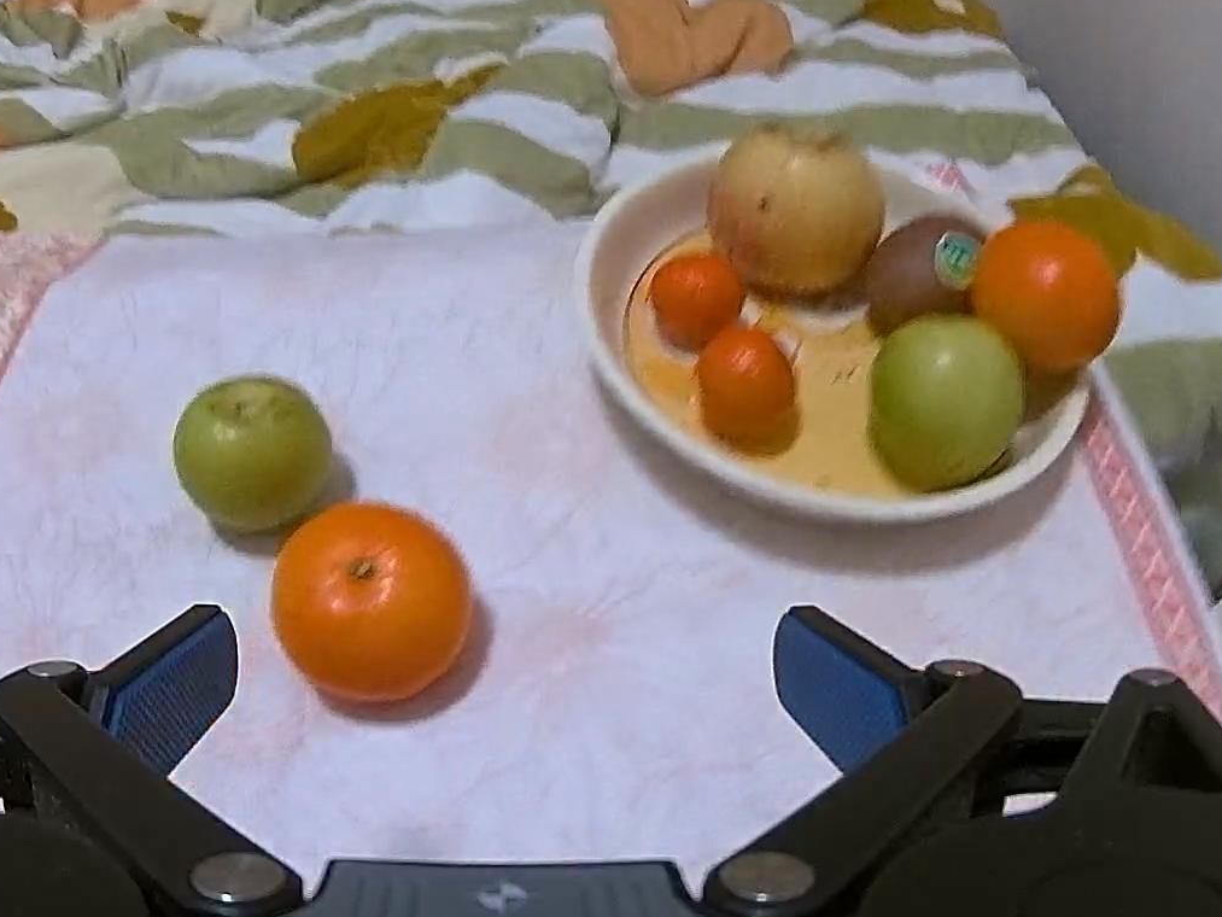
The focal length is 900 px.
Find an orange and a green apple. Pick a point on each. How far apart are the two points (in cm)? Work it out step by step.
Orange: pixel (368, 584), depth ≈ 23.4 cm
Green apple: pixel (247, 442), depth ≈ 26.9 cm
Gap across the image ≈ 5.6 cm
Depth gap = 26.9 − 23.4 = 3.5 cm
Distance = √(gap across the image² + depth gap²) = √(5.6² + 3.5²) = 6.6 cm
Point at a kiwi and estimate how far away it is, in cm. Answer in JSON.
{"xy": [918, 268], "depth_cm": 30.6}
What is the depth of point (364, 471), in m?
0.31
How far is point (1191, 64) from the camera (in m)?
0.68
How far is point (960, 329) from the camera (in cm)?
26.6
